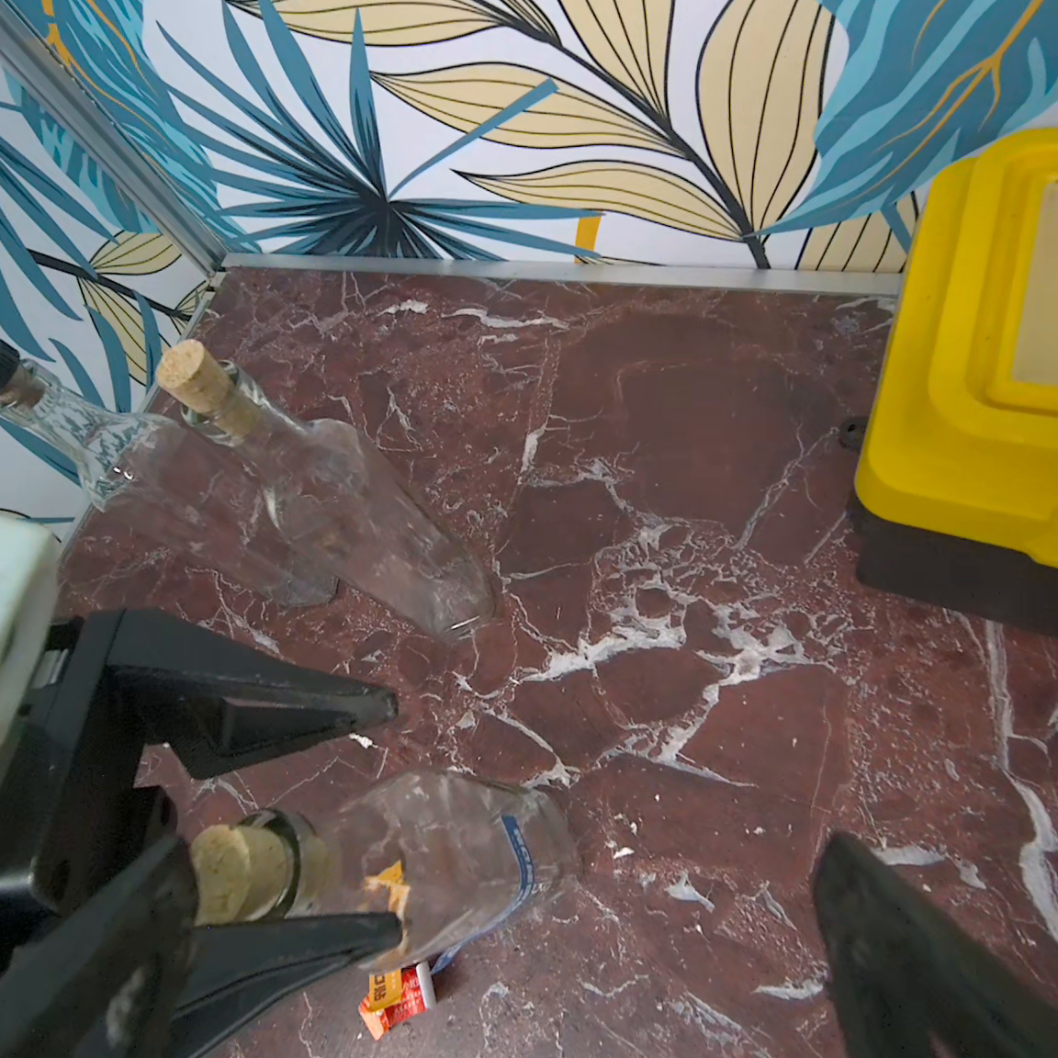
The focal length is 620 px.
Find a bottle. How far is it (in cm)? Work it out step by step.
Position in the image: (157, 478)
Edge pixels: (121, 521), (177, 423)
Apparent size = √((177 − 121)² + (521 − 423)²) = 113 px
Physical size ≈ 6.4 cm
Depth = focal length × physical size ÷ apparent size = 620 × 6.4 ÷ 113 = 35.1 cm
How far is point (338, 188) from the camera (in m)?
0.628
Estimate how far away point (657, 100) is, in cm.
43.8
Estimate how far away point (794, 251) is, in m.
0.500
